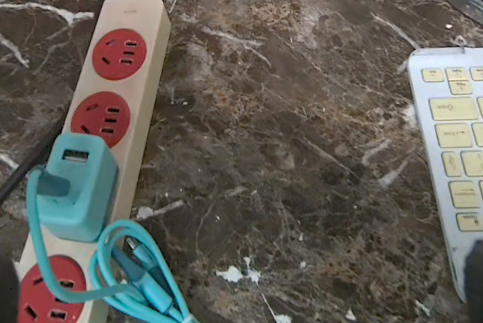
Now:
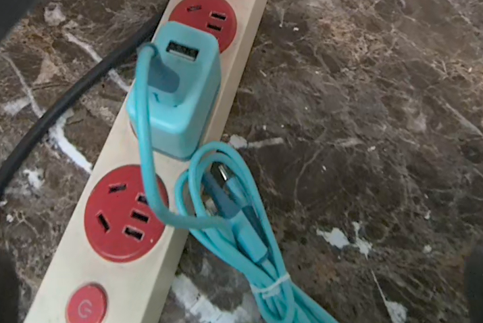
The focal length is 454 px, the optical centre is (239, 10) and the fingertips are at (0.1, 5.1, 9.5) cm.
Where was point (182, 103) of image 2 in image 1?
[78, 199]
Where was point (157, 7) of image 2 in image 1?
[63, 108]
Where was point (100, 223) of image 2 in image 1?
[29, 313]
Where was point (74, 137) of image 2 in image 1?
[0, 241]
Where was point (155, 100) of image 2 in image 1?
[53, 204]
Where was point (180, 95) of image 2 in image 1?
[74, 194]
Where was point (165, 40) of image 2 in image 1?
[60, 149]
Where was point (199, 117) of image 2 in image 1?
[98, 205]
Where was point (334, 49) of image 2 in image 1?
[217, 114]
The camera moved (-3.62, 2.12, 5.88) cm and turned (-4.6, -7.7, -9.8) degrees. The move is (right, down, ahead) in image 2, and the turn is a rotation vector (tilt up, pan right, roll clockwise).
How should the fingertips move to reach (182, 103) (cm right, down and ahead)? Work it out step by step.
Same point in image 1: (78, 199)
Lens distortion: small
Corrected for the turn = (78, 199) rotated by (4.6, 7.7, 9.8) degrees = (123, 128)
Parallax in x = 123 − 182 = -59 px
Pixels from centre = 123 − 239 = -116 px
Depth = (focal length × move right − pixels from centre × move ahead) / parallax = (454 × (-3.62) − (-116) × 5.88) / (-59) = (-1643.48 − (-682.08)) / (-59) = -961.4 / (-59) = 16.3 cm
Right of the camera ≈ -2.1 cm
Down from the camera ≈ 3.1 cm
From the fingertips = (right, down, depth) − fingertips = (-2.1, 3.1, 16.3) − (0.1, 5.1, 9.5) = (-2.2, -2.0, 6.8) cm
Between the fingers? no
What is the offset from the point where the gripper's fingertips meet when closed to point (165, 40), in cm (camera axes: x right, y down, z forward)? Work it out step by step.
Same point in image 1: (60, 149)
Lens distortion: small
Corrected for the turn = (60, 149) rotated by (4.6, 7.7, 9.8) degrees = (113, 80)
Parallax in x = 113 − 165 = -52 px
Pixels from centre = 113 − 239 = -126 px
Depth = (focal length × move right − pixels from centre × move ahead) / parallax = (454 × (-3.62) − (-126) × 5.88) / (-52) = (-1643.48 − (-740.88)) / (-52) = -902.6 / (-52) = 17.4 cm
Right of the camera = (x − centre x) × depth / focal length = (165 − 239) × 17.4 / 454 = -2.8 cm
Down from the camera = (y − centre y) × depth / focal length = (40 − 10) × 17.4 / 454 = 1.1 cm
From the fingertips = (right, down, depth) − fingertips = (-2.8, 1.1, 17.4) − (0.1, 5.1, 9.5) = (-2.9, -4.0, 7.9) cm
Between the fingers? no
